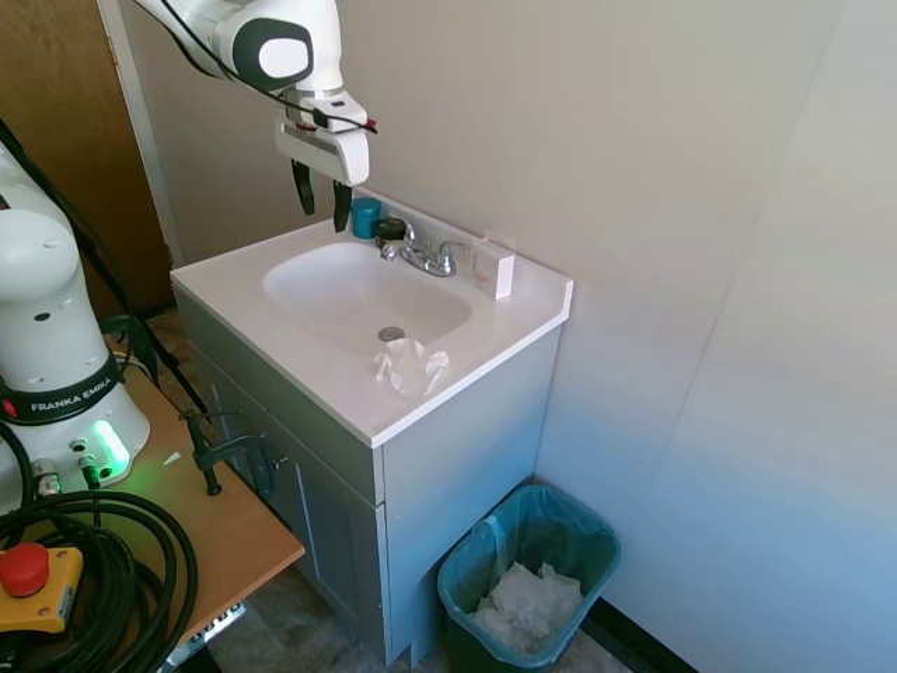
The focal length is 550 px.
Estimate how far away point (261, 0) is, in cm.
68.5
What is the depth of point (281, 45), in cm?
68.3
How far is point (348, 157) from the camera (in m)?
0.786
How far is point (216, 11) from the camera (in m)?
0.692
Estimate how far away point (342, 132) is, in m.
0.778
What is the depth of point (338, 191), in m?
0.850
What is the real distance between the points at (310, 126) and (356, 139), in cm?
8.0
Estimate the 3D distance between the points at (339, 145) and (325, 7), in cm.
17.1
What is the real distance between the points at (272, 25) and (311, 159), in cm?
21.0
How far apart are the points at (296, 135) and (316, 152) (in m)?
0.054
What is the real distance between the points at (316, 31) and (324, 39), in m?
0.015
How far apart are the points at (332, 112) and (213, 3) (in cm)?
19.4
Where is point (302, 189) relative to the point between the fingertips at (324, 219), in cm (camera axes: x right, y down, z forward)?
-3.6, -4.8, -0.9
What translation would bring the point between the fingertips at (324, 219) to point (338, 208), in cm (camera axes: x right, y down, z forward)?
3.6, -0.5, -6.0
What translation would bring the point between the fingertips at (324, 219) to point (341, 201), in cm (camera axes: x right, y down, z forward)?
4.1, -1.5, -6.5
